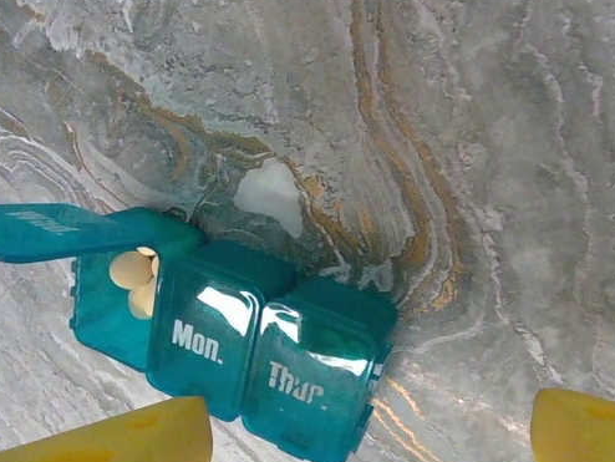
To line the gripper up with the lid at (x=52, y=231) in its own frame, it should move 3 in to the left and 1 in up.
